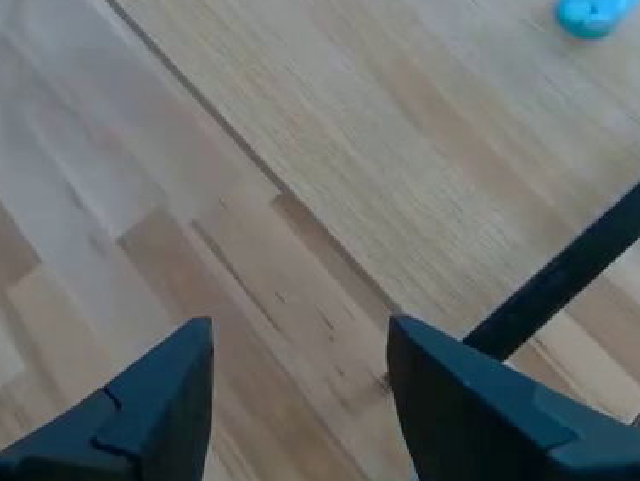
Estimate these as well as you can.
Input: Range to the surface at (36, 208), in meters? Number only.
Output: 0.343
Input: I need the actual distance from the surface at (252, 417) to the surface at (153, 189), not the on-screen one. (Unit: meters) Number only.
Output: 0.156
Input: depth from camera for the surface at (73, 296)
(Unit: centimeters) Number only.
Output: 32.8
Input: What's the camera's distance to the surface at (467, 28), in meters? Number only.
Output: 0.215
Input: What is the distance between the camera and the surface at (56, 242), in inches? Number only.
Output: 13.3
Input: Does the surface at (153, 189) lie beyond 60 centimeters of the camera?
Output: No
